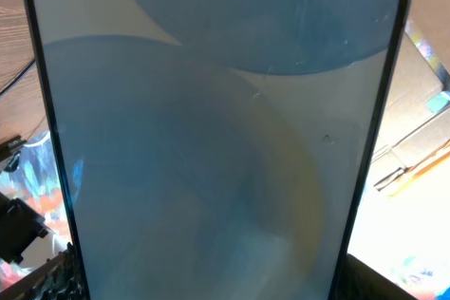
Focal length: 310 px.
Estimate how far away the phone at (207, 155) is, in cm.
7.4
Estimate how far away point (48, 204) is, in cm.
110.2
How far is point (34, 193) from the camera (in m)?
1.09
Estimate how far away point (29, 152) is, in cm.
103.8
